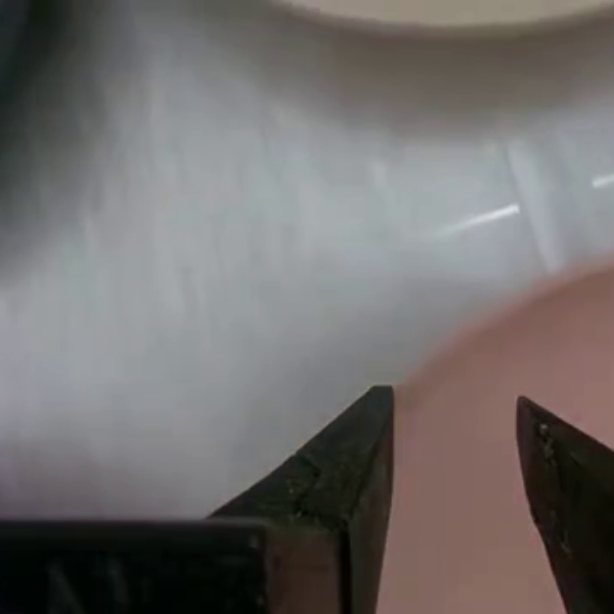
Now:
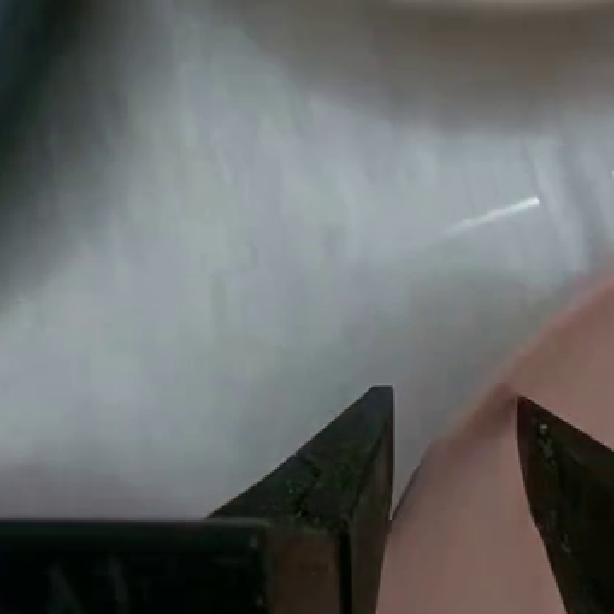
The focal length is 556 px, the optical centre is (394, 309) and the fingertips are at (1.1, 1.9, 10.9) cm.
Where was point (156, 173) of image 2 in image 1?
[131, 175]
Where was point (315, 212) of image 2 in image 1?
[282, 215]
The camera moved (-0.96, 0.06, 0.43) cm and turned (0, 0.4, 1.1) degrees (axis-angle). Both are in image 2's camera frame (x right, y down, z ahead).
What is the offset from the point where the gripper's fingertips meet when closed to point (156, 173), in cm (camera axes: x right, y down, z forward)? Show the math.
Same point in image 1: (131, 175)
Lens distortion: small
Without the rotation = (131, 175) rotated by (0, -0.4, -1.1) degrees = (124, 180)
Shift in x = 124 − 156 = -32 px
Pixels from centre = 124 − 394 = -270 px
Depth = (focal length × move right − pixels from centre × move ahead) / shift = (556 × (-0.96) − (-270) × 0.43) / (-32) = (-533.76 − (-116.1)) / (-32) = -417.66 / (-32) = 13.1 cm
Right of the camera = (x − centre x) × depth / focal length = (156 − 394) × 13.1 / 556 = -5.6 cm
Down from the camera = (y − centre y) × depth / focal length = (173 − 309) × 13.1 / 556 = -3.2 cm
Offset = (right, down, depth) − fingertips = (-5.6, -3.2, 13.1) − (1.1, 1.9, 10.9) = (-6.7, -5.1, 2.2) cm
Between the fingers? no
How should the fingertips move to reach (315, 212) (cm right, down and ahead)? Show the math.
Same point in image 1: (282, 215)
Lens distortion: small
Without the rotation = (282, 215) rotated by (0, -0.4, -1.1) degrees = (276, 217)
Shift in x = 276 − 315 = -39 px
Pixels from centre = 276 − 394 = -118 px
Depth = (focal length × move right − pixels from centre × move ahead) / shift = (556 × (-0.96) − (-118) × 0.43) / (-39) = (-533.76 − (-50.74)) / (-39) = -483.02 / (-39) = 12.4 cm
Right of the camera = (x − centre x) × depth / focal length = (315 − 394) × 12.4 / 556 = -1.8 cm
Down from the camera = (y − centre y) × depth / focal length = (212 − 309) × 12.4 / 556 = -2.2 cm
Offset = (right, down, depth) − fingertips = (-1.8, -2.2, 12.4) − (1.1, 1.9, 10.9) = (-2.9, -4.1, 1.5) cm
Between the fingers? no
